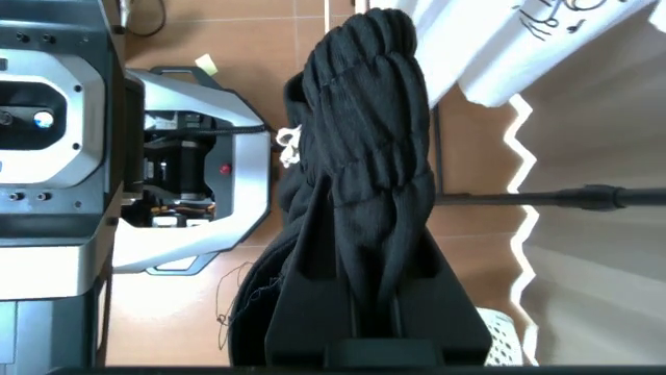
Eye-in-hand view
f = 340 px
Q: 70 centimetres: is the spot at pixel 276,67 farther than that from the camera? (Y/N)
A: Y.
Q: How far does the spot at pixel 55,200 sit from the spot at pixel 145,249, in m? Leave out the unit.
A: 0.635
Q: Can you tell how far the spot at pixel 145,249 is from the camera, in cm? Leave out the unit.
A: 93.7
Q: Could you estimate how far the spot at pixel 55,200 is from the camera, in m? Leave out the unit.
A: 0.363
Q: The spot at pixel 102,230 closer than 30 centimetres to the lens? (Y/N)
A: N.
